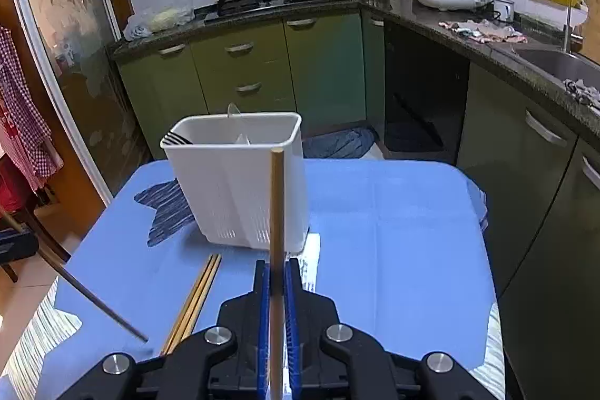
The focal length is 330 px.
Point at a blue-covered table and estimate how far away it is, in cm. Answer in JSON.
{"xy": [406, 242], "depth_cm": 37.1}
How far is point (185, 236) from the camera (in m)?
0.446
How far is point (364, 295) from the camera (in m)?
0.329
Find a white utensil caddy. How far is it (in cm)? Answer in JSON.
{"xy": [243, 189], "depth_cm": 33.5}
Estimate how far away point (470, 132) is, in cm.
81.2
